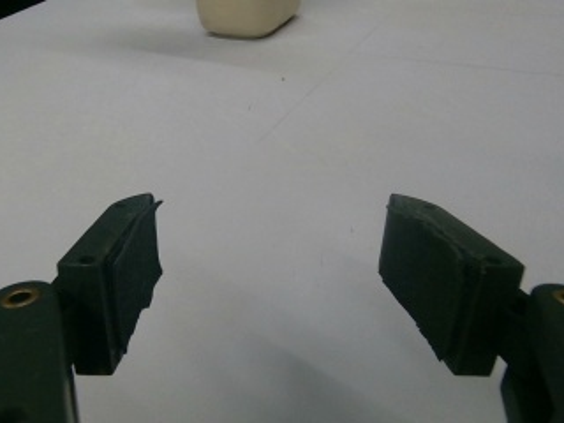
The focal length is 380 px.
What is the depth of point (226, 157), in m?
0.221
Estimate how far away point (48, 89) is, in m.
0.331
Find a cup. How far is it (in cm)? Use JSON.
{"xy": [247, 18], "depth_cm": 32.5}
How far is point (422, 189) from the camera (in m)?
0.181
